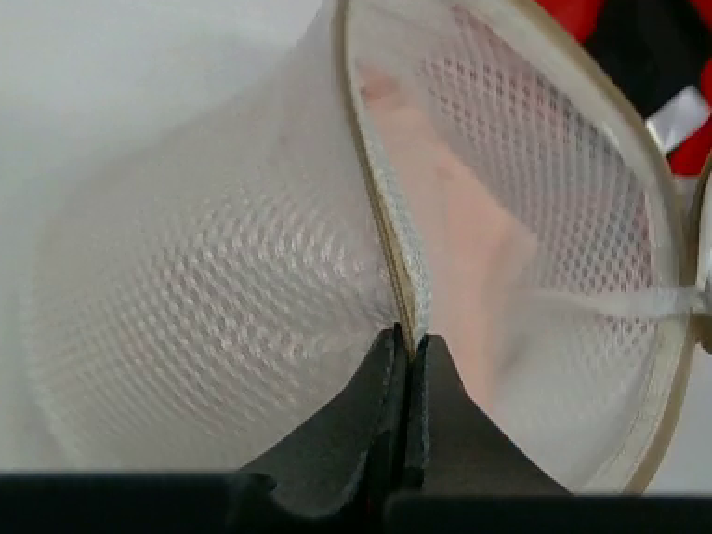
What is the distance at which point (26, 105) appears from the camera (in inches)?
13.19

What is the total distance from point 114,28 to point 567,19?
1.313ft

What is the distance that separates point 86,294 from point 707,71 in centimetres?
69.2

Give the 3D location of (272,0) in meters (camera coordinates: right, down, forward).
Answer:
(-0.047, -0.153, 0.426)

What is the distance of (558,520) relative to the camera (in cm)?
3.2

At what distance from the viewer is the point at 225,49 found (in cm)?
40.0

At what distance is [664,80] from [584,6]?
0.340ft

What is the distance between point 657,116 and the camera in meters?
0.587

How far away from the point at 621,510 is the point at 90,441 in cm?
30.6

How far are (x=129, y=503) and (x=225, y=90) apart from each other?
0.379m

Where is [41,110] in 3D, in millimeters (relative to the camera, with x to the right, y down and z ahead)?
(-138, -69, 338)

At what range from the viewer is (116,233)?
32.9 centimetres

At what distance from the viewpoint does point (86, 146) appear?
1.135 feet

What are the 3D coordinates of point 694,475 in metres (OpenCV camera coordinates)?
(0.284, 0.175, 0.581)

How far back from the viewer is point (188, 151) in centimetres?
36.6

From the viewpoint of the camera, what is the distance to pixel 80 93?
0.349 metres

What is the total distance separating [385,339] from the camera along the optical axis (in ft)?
0.451
